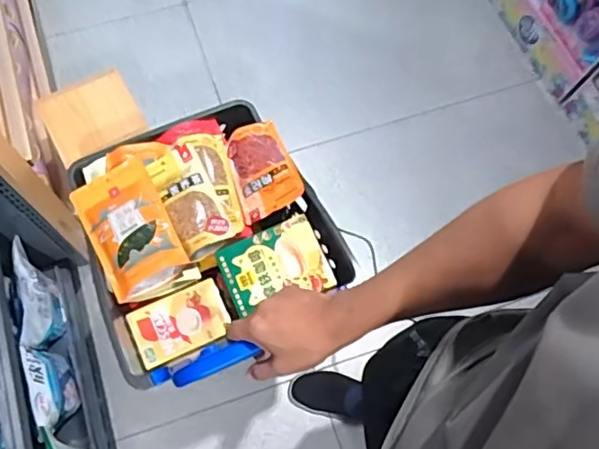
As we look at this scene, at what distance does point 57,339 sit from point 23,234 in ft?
0.806

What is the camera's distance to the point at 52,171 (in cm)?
131.4

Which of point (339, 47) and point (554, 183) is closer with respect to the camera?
point (554, 183)

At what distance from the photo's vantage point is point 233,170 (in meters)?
0.996

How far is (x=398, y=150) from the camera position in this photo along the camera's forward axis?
1.666 m

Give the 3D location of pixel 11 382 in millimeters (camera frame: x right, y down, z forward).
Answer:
(-508, 278, 952)

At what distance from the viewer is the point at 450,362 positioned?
52.4 centimetres

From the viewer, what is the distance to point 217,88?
65.26 inches

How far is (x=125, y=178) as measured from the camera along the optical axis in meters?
0.948

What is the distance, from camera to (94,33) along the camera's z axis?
1.623 metres

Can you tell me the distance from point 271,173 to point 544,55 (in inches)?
43.97

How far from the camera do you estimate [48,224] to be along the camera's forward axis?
1143mm

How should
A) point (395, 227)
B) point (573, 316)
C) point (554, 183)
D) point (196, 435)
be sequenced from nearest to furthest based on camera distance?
1. point (573, 316)
2. point (554, 183)
3. point (196, 435)
4. point (395, 227)

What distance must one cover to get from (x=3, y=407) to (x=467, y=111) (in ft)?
4.711

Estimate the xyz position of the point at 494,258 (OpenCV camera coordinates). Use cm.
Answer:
(16.0, 2.8, 46.7)

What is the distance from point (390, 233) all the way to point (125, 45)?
96.4cm

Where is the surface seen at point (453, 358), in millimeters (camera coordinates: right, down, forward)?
(143, 126, 529)

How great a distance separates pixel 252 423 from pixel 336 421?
0.670ft

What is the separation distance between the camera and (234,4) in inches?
65.88

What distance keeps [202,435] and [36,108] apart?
2.936 feet

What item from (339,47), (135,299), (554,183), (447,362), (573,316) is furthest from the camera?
(339,47)

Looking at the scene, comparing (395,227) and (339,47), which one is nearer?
(395,227)
